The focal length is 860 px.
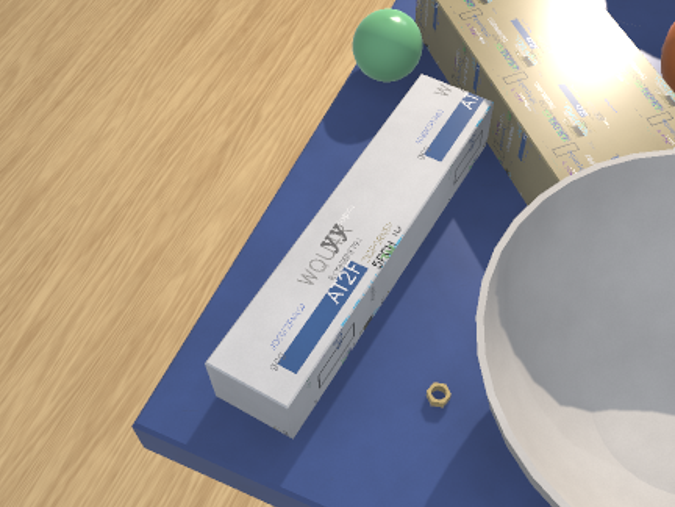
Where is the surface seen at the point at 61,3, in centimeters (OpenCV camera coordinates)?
(-48.2, -43.4, 151.3)

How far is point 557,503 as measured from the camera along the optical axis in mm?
294

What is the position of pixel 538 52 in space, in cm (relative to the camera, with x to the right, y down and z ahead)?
(10.6, -10.5, 45.7)

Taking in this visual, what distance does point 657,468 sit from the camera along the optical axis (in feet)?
1.20

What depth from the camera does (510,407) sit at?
350mm

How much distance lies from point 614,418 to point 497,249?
0.317 feet

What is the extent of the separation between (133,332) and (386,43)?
759mm

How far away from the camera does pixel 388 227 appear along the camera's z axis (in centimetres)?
40.3

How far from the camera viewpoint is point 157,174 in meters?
1.29

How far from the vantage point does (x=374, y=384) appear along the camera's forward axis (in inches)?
15.55

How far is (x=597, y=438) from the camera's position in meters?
0.37

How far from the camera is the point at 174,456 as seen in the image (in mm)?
398
